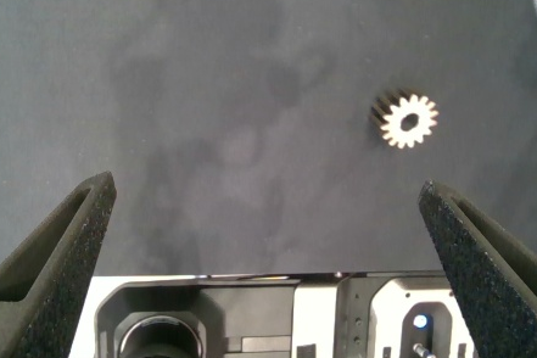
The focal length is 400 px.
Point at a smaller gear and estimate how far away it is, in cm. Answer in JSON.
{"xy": [403, 111], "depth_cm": 28.8}
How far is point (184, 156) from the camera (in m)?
0.319
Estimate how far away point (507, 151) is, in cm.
34.2
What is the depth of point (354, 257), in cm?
39.7
